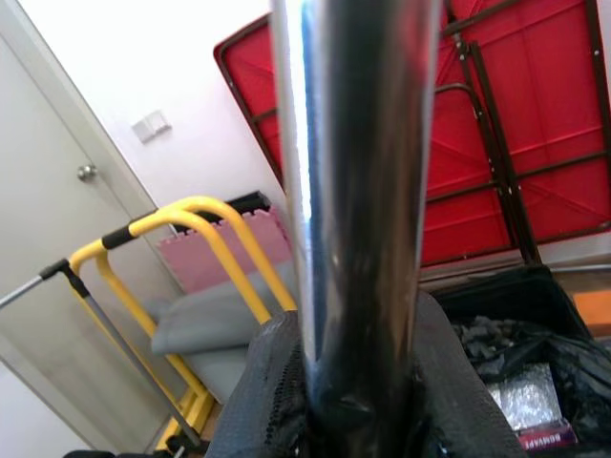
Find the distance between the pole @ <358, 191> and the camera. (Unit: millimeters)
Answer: ~56 mm.
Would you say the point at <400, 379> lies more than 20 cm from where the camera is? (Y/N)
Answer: N.
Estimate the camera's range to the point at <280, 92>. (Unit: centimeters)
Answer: ~5.8 cm.
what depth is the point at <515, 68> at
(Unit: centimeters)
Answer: ~92.7 cm.
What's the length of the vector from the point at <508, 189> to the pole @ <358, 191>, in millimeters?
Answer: ~1091 mm.
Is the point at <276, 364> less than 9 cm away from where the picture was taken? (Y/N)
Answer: Y.
